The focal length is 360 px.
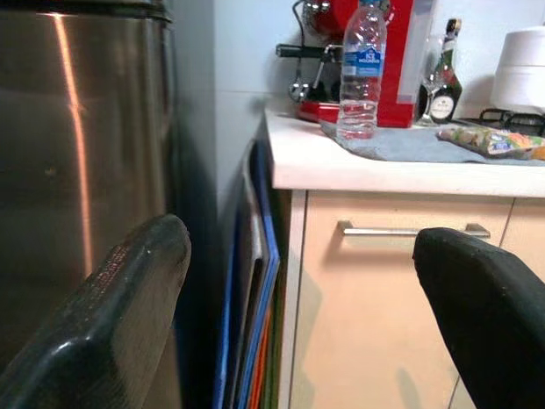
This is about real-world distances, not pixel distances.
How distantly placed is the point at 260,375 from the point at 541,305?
474 mm

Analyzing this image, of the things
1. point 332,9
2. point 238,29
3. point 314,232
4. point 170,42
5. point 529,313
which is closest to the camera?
point 529,313

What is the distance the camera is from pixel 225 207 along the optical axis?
3.414 feet

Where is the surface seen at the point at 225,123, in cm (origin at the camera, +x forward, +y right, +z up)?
(94.8, -12.3, 21.5)

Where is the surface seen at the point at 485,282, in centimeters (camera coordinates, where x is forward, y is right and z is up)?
(7.1, 4.3, -1.6)

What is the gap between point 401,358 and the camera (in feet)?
1.869

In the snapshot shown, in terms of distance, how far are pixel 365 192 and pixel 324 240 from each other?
85mm

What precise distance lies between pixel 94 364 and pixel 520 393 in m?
0.072

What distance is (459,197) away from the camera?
0.456m

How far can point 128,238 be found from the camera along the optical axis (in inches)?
3.24

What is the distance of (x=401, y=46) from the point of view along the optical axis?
692 millimetres

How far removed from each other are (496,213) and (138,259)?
1.709 ft

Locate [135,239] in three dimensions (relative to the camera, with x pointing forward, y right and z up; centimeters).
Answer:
(8.0, -3.1, -0.8)

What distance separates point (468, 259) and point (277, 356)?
0.541 meters

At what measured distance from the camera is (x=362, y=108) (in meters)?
0.538

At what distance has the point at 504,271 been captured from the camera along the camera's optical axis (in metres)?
0.069

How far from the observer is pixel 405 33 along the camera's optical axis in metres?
0.682

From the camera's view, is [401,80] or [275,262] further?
[401,80]

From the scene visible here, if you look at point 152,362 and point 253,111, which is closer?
point 152,362

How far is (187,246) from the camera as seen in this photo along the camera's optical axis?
101mm

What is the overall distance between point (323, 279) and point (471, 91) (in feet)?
2.493

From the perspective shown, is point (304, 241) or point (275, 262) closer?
point (275, 262)

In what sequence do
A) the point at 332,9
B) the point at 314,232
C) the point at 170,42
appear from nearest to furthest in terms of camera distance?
the point at 170,42, the point at 314,232, the point at 332,9
